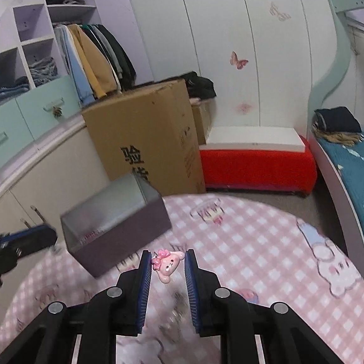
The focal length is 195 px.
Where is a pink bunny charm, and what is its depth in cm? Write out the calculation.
Location: (168, 269)
Opposite edges: (154, 255), (176, 269)
Span in pixels = sqrt((176 - 154)**2 + (269 - 255)**2) = 26 px
Real span ~ 1.7 cm
Depth = focal length * real span / span in pixels = 195 * 1.7 / 26 = 12.8 cm
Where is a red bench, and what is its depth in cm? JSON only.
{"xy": [256, 163], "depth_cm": 107.8}
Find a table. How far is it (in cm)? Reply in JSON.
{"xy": [262, 248], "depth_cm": 22.8}
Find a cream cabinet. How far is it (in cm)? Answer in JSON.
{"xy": [36, 185], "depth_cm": 65.8}
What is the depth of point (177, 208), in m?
0.323
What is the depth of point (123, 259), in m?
0.265
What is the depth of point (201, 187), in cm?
118.4
